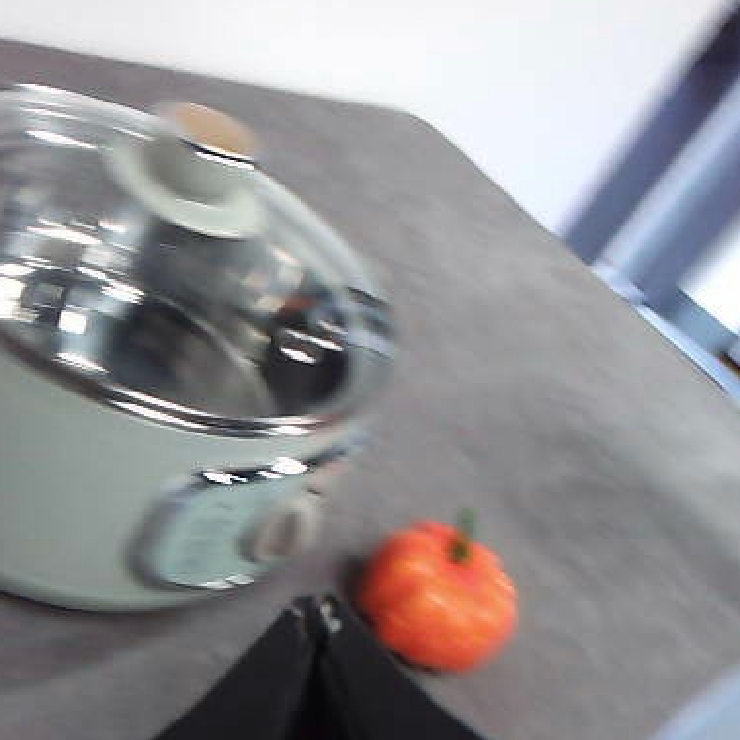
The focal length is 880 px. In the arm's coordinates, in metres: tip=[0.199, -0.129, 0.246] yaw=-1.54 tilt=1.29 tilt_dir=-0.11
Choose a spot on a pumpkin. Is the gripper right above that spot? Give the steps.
Pumpkin: pixel (440, 596)
Going straight down, the gripper lands: below the picture
Error right in the picture ~ 0.160 m
Error up in the picture ~ 0.223 m
Picture right, in the arm's axes = (cos(yaw), sin(yaw)) = (cos(-1.54), sin(-1.54)) = (0.031, -1.000)
Picture up, in the arm's axes = (-sin(yaw), cos(yaw)) = (1.000, 0.031)
Move = error right * picture right + error up * picture up = 0.160 * (0.031, -1.000) + 0.223 * (1.000, 0.031) = (0.228, -0.153) m
New position = tip + move = (0.199, -0.129) + (0.228, -0.153) = (0.427, -0.282) m
Distance to move = sqrt(0.228**2 + (-0.153)**2) = 0.275 m
Lined up (within 0.02 m)? 0.275 >= 0.02, so no
